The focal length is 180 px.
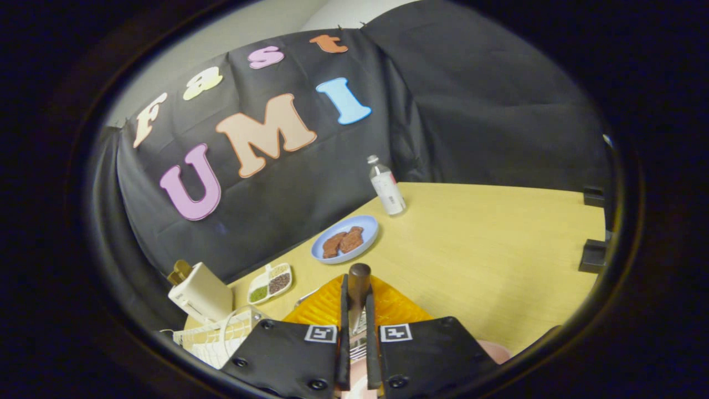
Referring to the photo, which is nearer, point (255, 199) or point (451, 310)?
point (451, 310)

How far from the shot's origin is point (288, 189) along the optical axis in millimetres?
739

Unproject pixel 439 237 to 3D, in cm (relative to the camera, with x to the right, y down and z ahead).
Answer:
(18.2, 7.8, 37.3)

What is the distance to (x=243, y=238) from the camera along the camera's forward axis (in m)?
0.67

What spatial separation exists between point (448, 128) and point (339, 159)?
0.65m

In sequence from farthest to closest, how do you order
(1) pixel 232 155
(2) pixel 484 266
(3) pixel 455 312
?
1. (1) pixel 232 155
2. (2) pixel 484 266
3. (3) pixel 455 312

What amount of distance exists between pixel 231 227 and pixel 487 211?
912 millimetres

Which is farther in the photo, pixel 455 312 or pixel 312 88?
pixel 312 88

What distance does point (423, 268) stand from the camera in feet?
1.01

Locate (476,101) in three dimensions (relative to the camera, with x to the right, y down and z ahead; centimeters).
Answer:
(59.3, -60.6, 60.7)

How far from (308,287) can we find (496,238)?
436 millimetres

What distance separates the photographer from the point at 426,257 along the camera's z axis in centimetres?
33.5

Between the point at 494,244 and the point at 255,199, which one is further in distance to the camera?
the point at 255,199

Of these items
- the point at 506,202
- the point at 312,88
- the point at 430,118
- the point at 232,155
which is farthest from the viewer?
the point at 430,118

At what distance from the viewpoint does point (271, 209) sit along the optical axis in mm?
713

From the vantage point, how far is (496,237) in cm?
28.5

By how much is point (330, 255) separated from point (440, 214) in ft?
1.06

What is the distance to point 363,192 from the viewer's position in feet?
2.85

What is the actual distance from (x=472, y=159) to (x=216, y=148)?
4.184 feet

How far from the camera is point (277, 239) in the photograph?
0.74 meters

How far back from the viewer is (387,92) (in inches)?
33.34

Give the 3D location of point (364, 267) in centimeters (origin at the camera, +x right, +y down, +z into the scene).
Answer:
(0.3, 4.1, 10.2)

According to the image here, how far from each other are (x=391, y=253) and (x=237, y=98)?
0.98 metres
